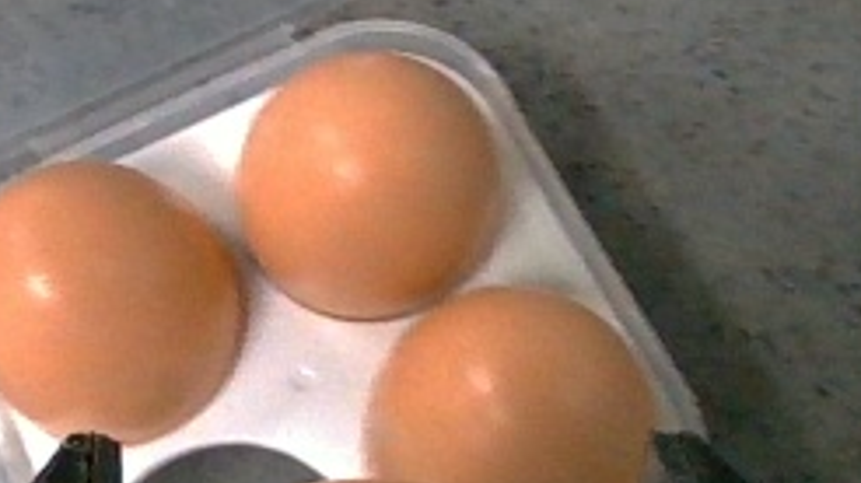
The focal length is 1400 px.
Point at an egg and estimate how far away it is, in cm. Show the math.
Position in the image: (99, 292)
Edge pixels: (12, 401), (183, 201)
Span in the image = √((183 - 12)² + (401 - 201)²) = 263 px
Real span ≈ 3.9 cm
Depth = focal length × real span / span in the image = 1400 × 3.9 / 263 = 20.8 cm
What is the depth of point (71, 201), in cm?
20.6
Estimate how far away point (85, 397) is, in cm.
20.3
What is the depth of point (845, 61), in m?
0.258
